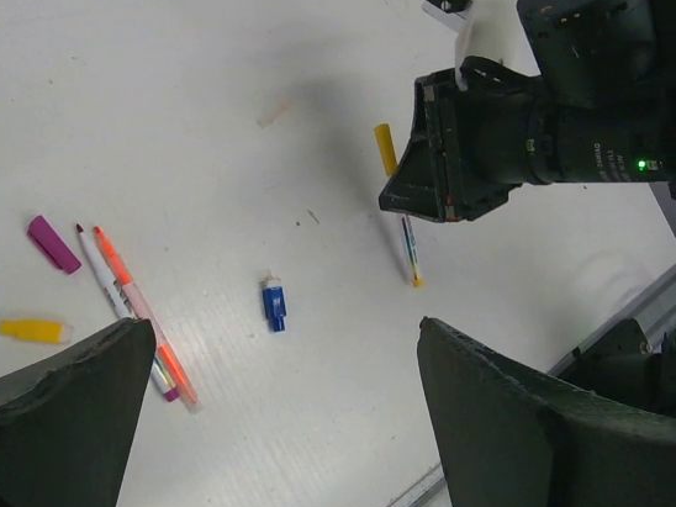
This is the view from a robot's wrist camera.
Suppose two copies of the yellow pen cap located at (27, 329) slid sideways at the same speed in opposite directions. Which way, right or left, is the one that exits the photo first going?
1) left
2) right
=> 1) left
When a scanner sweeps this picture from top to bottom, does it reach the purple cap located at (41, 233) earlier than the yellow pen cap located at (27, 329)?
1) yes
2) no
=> 1) yes
